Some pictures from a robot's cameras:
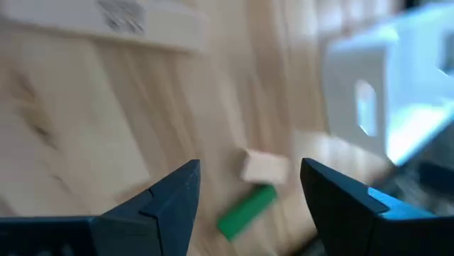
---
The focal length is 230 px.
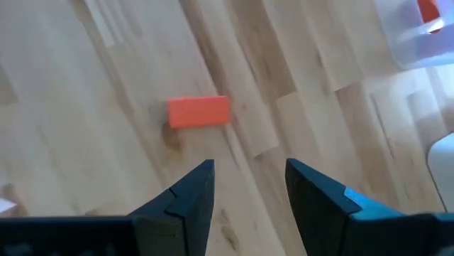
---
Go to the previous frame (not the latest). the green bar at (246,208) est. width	26 mm
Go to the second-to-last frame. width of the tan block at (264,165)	33 mm
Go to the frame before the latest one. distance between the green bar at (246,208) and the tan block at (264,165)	52 mm
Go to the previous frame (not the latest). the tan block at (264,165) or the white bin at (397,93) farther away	The white bin
